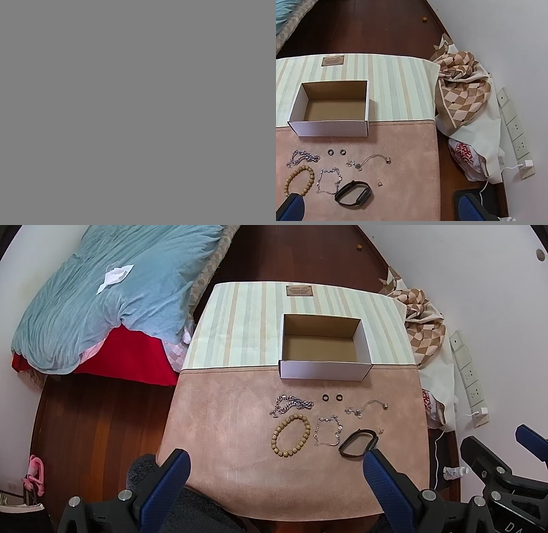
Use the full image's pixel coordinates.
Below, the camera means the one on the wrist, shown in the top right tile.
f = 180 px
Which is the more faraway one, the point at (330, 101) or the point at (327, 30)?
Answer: The point at (327, 30)
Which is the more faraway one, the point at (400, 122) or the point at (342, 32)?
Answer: The point at (342, 32)
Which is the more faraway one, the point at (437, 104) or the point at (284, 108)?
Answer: The point at (437, 104)
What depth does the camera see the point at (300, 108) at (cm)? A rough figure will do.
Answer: Roughly 40 centimetres
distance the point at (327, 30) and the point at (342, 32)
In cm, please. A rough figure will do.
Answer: Roughly 16 centimetres
